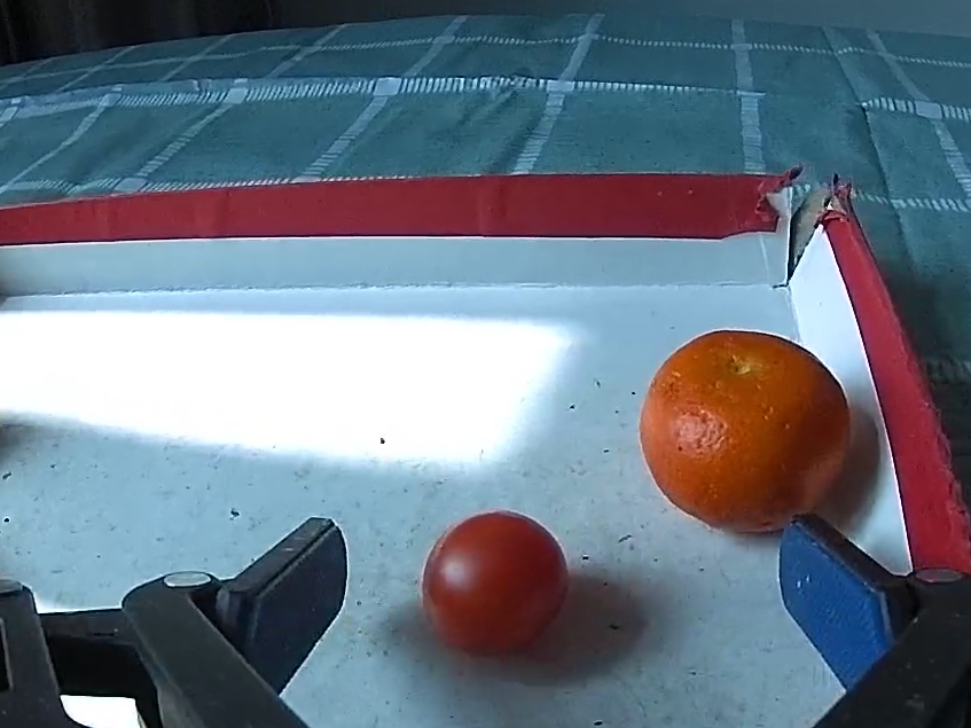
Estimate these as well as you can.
[INFO] the red cherry tomato at pixel column 493, row 585 grip opening: 2.7 cm
[INFO] the red cherry tomato at pixel column 493, row 585 distance to camera: 14.7 cm
